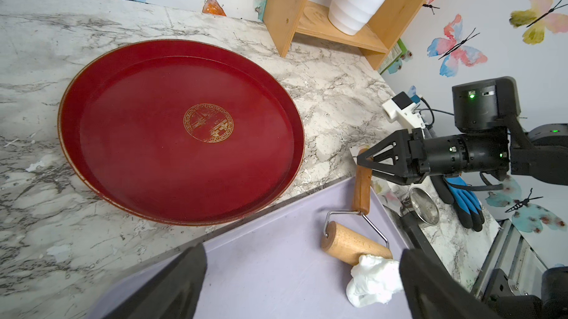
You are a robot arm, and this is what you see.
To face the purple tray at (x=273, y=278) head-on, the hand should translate 0.03 m left and 0.16 m down.
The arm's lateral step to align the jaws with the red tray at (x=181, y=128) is 0.17 m left.
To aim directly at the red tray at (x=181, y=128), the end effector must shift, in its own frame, down.
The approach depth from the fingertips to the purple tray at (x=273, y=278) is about 0.09 m.
